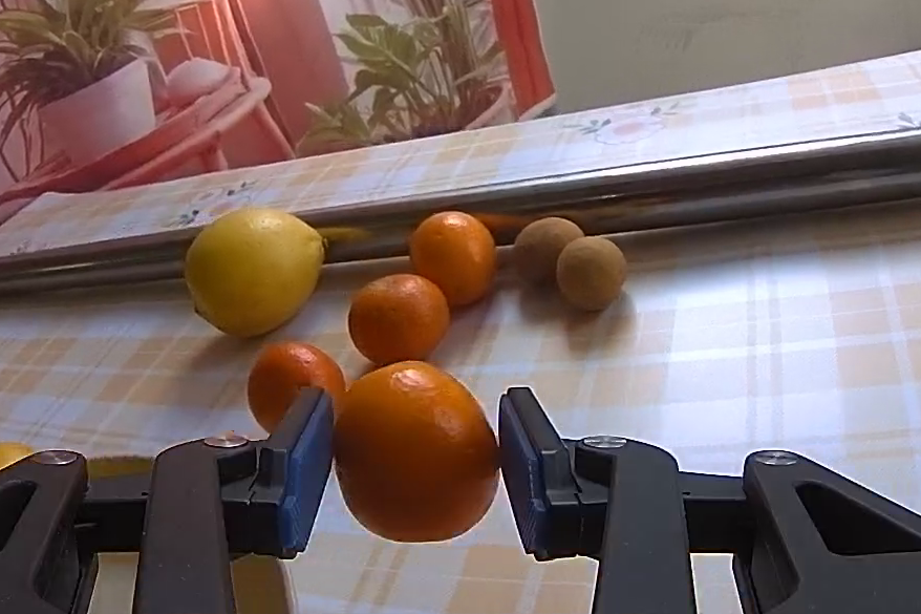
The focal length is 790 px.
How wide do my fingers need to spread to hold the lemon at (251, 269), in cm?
5.5 cm.
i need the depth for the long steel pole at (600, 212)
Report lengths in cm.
31.5 cm.
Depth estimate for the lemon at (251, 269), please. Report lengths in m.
0.328 m.
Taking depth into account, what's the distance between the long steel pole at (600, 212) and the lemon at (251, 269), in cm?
14.8 cm.
